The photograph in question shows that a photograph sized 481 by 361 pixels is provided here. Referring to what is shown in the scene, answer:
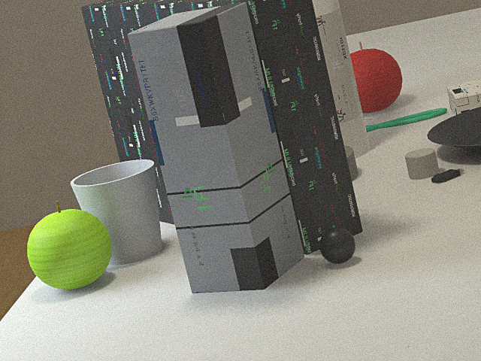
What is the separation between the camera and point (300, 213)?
122.7 centimetres

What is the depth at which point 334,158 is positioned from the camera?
4.065 feet

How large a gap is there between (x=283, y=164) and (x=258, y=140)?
0.161 ft

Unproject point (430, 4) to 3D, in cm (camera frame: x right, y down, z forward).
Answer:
(55.4, -51.2, 438.0)

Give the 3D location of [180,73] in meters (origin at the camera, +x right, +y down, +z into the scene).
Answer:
(-0.045, -0.082, 1.142)

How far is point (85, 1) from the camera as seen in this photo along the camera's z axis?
14.537 feet

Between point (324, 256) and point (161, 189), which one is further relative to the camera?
point (161, 189)

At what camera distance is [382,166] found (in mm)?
1466

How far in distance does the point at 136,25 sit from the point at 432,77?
1.905 ft

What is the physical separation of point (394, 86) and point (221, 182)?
583 millimetres

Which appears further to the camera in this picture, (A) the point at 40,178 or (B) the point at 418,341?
(A) the point at 40,178

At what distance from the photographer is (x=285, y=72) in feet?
3.96

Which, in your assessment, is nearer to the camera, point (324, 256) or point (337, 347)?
point (337, 347)

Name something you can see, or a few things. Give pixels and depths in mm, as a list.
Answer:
- plug (446, 175): 1355 mm
- ball (337, 245): 1174 mm

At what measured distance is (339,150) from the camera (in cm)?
124.1

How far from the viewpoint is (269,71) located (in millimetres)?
1200

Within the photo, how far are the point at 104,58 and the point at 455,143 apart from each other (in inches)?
13.69

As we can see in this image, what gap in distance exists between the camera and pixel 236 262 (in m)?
1.17
